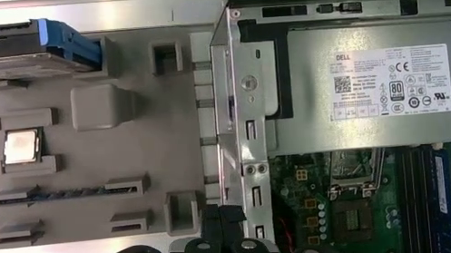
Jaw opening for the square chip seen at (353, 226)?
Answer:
about 40 mm
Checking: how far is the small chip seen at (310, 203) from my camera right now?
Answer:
about 356 mm
